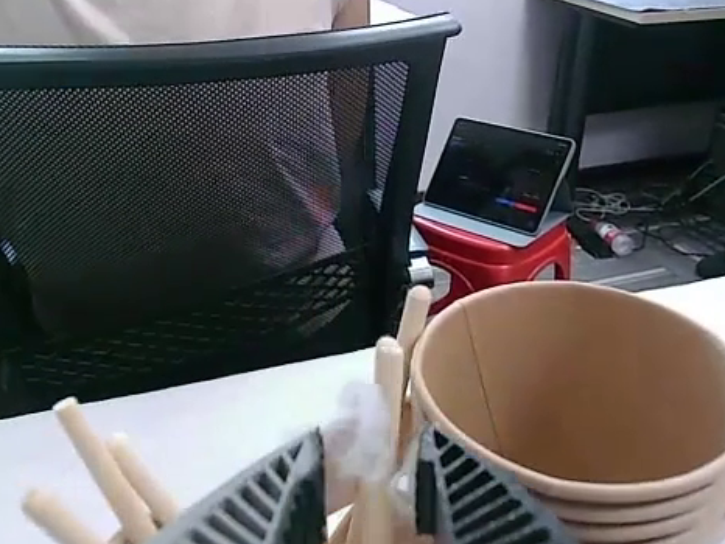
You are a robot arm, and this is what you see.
Input: Which is nearer to us in this shot, the surface at (181, 285) or the surface at (316, 70)?
Output: the surface at (316, 70)
Input: I'd like to know how much farther the surface at (481, 36) is than the surface at (377, 64) from where the camera is. Round it.
Output: 1.7 m
Input: How much distance separates the camera from the surface at (669, 95)? Round it.
Output: 2.3 m
Input: Tell me the distance from the viewpoint to the surface at (532, 90). Round it.
Output: 2.4 m
Input: Depth estimate for the surface at (610, 134), please. Round it.
Output: 2.4 m
